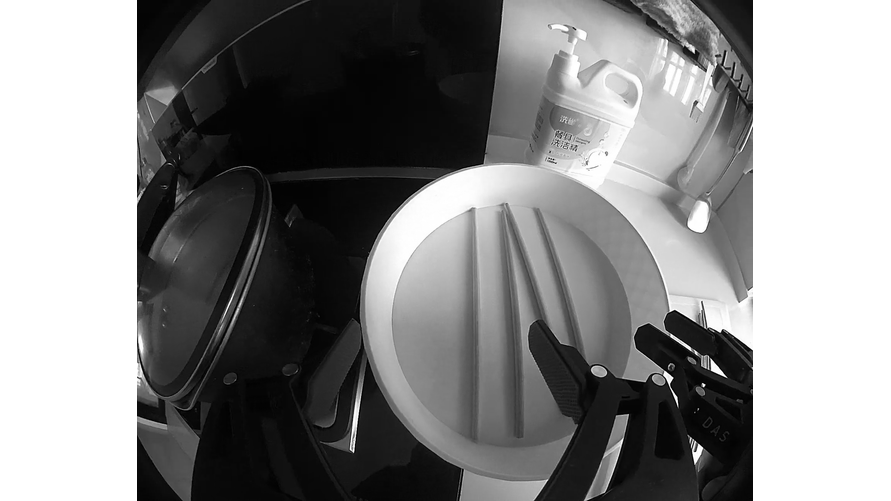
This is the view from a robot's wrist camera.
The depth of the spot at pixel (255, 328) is 92 millimetres.
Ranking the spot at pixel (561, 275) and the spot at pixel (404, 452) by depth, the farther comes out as the spot at pixel (561, 275).
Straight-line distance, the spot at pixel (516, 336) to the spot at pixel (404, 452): 153 millimetres.
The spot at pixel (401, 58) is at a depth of 192 millimetres.
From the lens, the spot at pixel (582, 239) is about 254 millimetres away.
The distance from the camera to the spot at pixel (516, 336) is 196 millimetres.
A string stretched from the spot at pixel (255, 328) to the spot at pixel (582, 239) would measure 320 millimetres.
